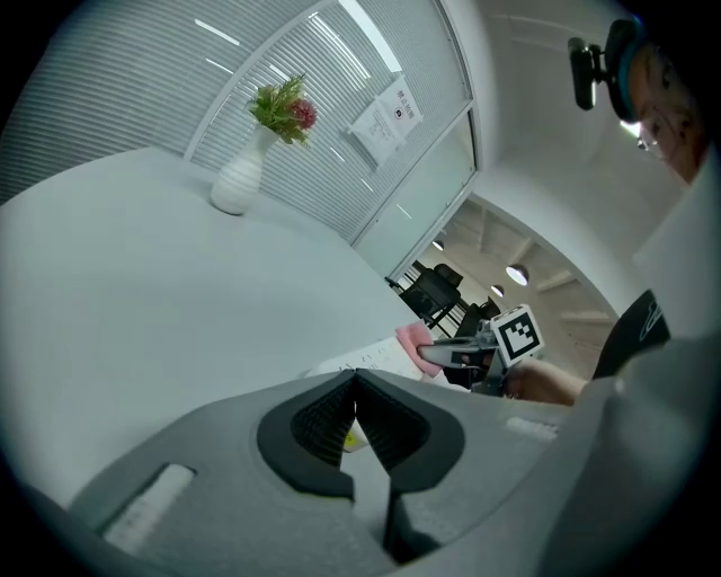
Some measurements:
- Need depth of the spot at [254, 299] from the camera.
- About 189 millimetres
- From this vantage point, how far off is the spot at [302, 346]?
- About 184 millimetres
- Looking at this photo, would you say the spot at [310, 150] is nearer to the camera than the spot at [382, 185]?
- Yes
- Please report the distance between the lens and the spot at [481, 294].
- About 4554 millimetres
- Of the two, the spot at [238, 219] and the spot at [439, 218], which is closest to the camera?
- The spot at [238, 219]
